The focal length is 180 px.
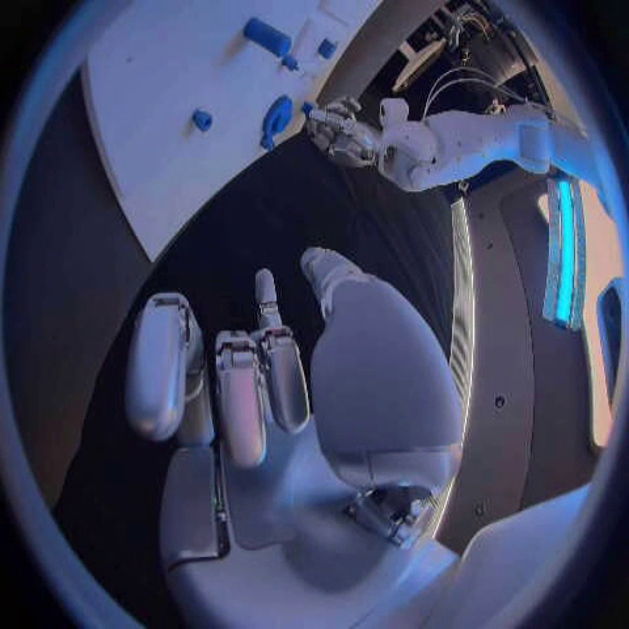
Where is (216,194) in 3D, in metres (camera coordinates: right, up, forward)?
(-0.153, 0.154, 0.238)

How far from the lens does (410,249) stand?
1153mm

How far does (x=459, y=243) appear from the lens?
1.970 meters

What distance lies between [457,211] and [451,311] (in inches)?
59.74

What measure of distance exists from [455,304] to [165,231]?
8.359 feet

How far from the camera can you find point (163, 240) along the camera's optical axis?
173 millimetres

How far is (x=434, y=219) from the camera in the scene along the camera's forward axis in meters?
1.572

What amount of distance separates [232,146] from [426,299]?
4.992ft

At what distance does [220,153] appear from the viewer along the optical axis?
0.176m

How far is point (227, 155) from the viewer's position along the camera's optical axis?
0.189 m

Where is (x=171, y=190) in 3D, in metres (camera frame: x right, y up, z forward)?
(-0.151, 0.106, 0.137)

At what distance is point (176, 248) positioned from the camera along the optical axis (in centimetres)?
20.6

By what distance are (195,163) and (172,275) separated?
0.427 feet

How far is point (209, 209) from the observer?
0.235m

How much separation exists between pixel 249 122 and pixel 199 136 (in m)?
0.085

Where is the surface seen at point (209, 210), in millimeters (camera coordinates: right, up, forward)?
(-162, 131, 235)

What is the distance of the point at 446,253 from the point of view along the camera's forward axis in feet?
5.605
